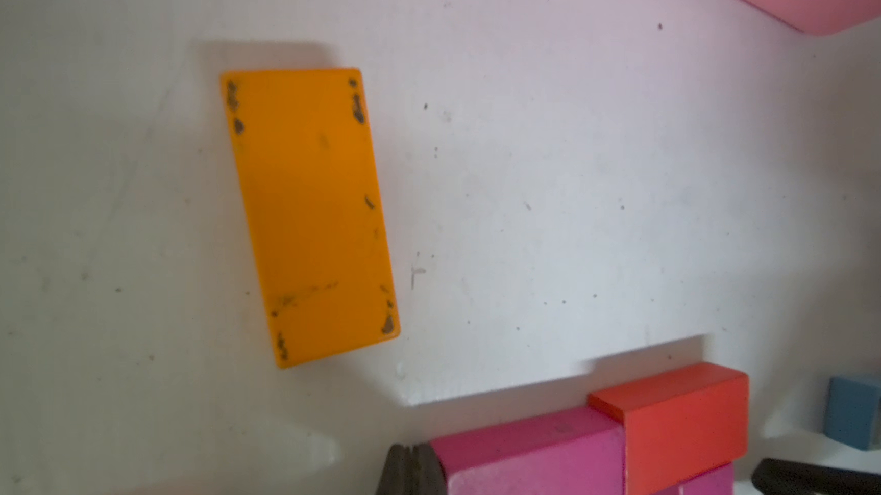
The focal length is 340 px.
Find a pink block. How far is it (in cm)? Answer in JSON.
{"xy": [534, 475], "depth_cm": 9.5}
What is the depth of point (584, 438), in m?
0.101
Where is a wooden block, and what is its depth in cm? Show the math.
Location: (296, 113)
Edges: (248, 221), (379, 196)
Apparent size = √((379 - 248)² + (221 - 196)²) = 133 px
Physical size ≈ 2.7 cm
Distance = focal length × physical size / apparent size = 340 × 2.7 / 133 = 6.9 cm
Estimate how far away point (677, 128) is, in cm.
11.9
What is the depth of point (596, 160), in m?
0.109
